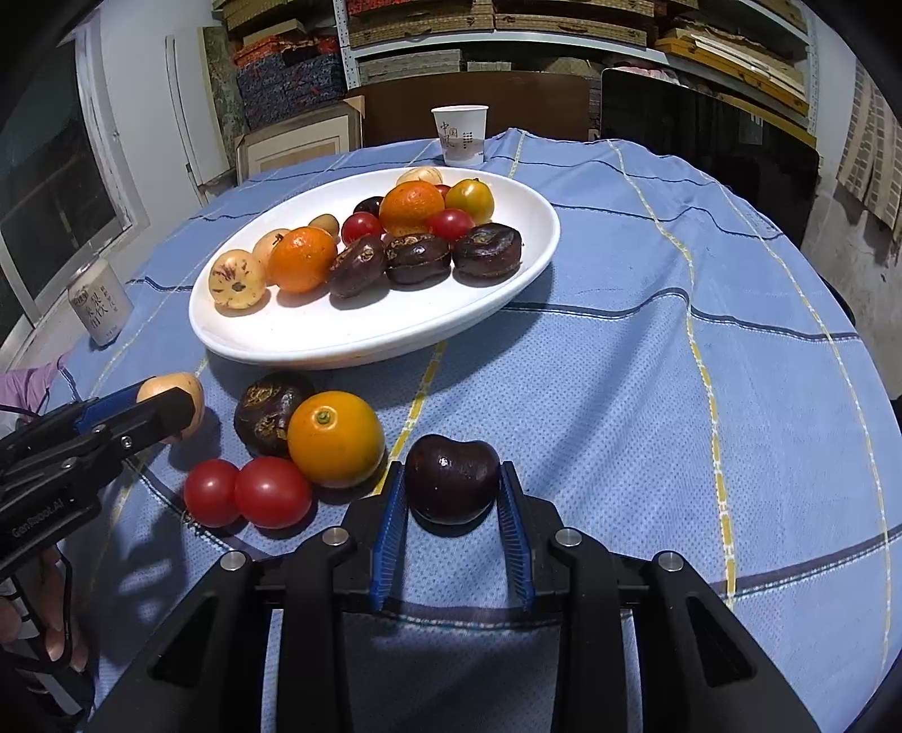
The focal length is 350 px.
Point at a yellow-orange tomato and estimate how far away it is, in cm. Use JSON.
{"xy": [336, 437], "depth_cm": 11.0}
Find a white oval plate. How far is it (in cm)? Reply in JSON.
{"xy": [316, 333], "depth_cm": 18.1}
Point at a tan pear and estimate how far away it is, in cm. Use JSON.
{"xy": [169, 383], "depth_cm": 12.2}
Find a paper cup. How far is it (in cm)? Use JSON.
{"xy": [460, 136], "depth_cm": 35.5}
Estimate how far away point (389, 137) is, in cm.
105.3
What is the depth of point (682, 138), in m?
1.83
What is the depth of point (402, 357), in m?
0.17
